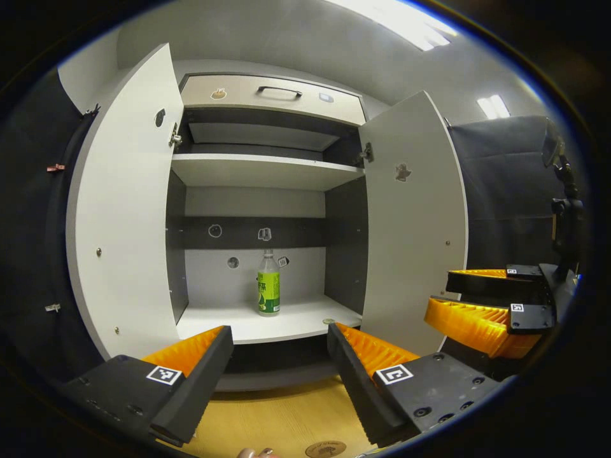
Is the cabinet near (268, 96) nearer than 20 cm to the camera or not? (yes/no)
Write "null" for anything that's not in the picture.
No.
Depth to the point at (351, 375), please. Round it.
Somewhere near 9 cm.
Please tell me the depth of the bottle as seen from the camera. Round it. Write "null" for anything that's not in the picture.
It's 54 cm away.
